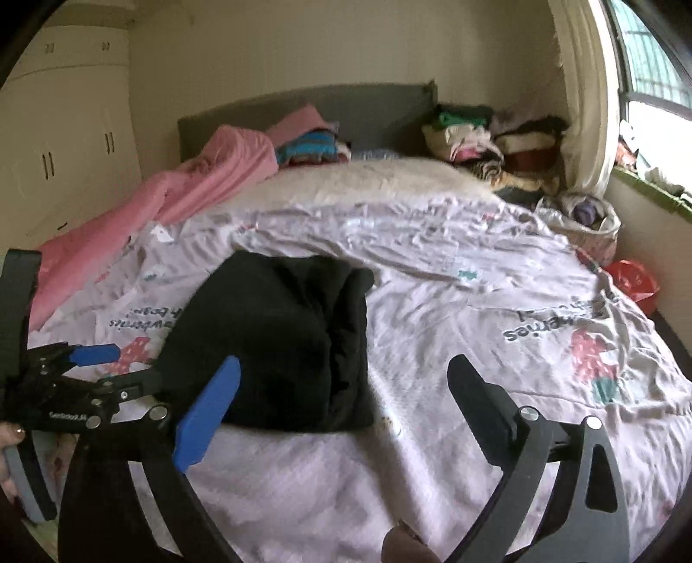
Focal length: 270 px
Operator: What's the distance from my viewpoint to the grey headboard located at (346, 108)?
Robot: about 166.8 cm
Operator: Which sits in front relative to the camera, the pink blanket located at (182, 181) or the spot at (535, 251)?
Robot: the spot at (535, 251)
Operator: In terms of distance from the camera, does the spot at (422, 215) exceed the spot at (318, 329)? True or false?
Robot: true
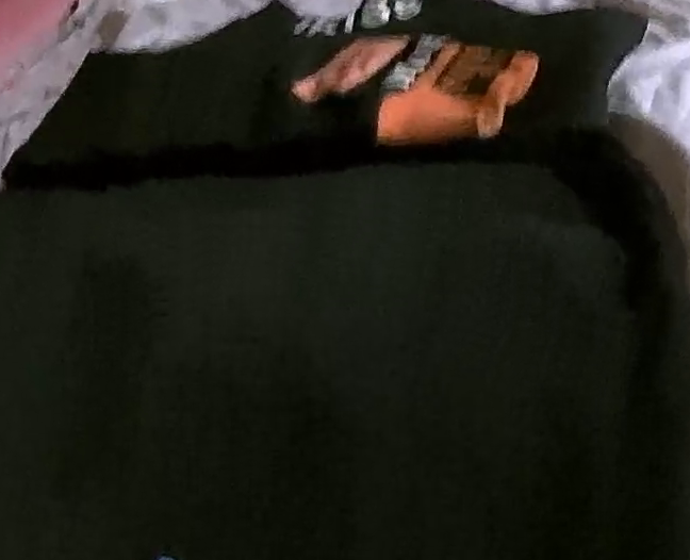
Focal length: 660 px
Operator: What's the distance from my viewpoint to the black cloth located at (288, 448)?
Robot: about 17.7 cm
Operator: Which sits in front relative to the camera, the spot at (66, 219) or the spot at (197, 37)?
Robot: the spot at (66, 219)
Operator: In terms of distance from the camera, does the spot at (521, 190) exceed the spot at (529, 320)? True or false?
Robot: true
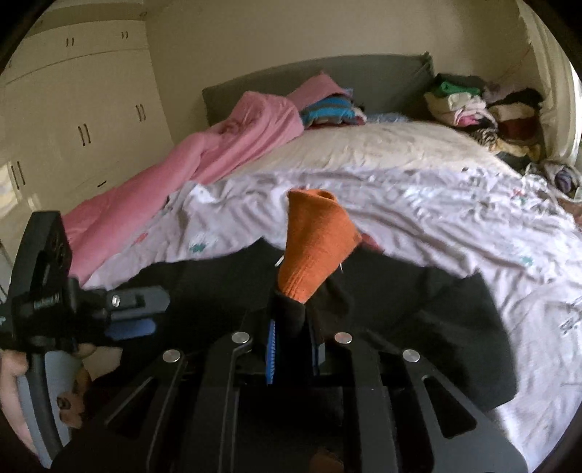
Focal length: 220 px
Operator: What's the distance from my viewpoint to the spot at (119, 128)?
Robot: about 159.7 cm
Operator: Which sits in front relative to the camera, the spot at (328, 134) or the white patterned sheet located at (417, 203)?
Robot: the white patterned sheet located at (417, 203)
Operator: In terms of distance from the camera, does the pink blanket located at (204, 152) exceed the spot at (228, 274)? True or false?
Robot: true
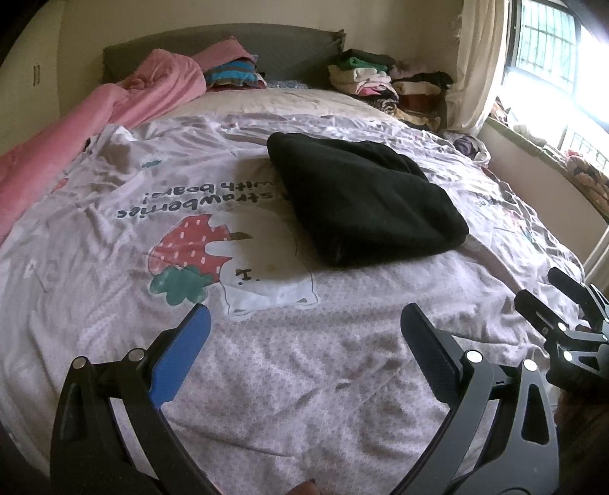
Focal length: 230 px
Operator: What's the distance from my viewpoint to the bedsheet located at (304, 380)?
Robot: about 13.0 cm
Operator: Which sits in front relative to the camera, the spot at (416, 294) or the spot at (370, 419)?
Robot: the spot at (370, 419)
Operator: In terms of distance from the camera, does the spot at (345, 378) exceed the spot at (458, 85)? True or false?
Robot: false
